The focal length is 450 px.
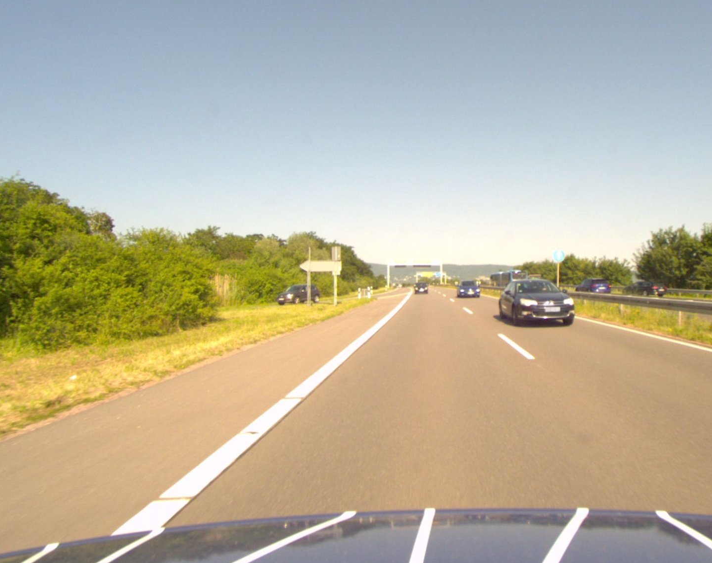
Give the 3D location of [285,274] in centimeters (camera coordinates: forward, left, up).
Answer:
(4784, 657, 73)

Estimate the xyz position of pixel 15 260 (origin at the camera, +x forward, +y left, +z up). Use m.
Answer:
(14.91, 9.53, 0.59)

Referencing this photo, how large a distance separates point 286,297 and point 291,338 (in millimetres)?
24065

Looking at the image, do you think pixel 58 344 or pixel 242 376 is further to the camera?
pixel 58 344

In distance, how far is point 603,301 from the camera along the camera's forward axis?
54.4 ft

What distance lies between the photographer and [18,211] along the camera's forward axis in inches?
693

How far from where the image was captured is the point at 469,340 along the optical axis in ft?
38.5

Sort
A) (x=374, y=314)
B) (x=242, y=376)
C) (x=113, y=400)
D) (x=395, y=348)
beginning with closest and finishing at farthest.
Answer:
(x=113, y=400), (x=242, y=376), (x=395, y=348), (x=374, y=314)

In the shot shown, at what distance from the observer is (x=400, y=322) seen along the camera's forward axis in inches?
711

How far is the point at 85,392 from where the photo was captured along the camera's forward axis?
29.3 feet

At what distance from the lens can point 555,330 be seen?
1284 cm

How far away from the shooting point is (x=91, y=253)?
16262mm

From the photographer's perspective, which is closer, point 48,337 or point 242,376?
point 242,376

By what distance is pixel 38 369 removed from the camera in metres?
11.6

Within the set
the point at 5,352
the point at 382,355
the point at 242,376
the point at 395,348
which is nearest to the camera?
the point at 242,376

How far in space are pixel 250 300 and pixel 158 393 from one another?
1489 inches

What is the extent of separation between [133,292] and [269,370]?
902cm

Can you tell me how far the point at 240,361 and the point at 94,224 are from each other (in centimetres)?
6687

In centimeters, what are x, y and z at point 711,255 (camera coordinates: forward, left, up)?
(3964, -3555, 256)

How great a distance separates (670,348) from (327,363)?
7.40m

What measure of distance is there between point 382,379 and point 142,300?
1179 cm

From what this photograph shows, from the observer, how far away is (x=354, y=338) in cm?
1362

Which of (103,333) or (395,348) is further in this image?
(103,333)
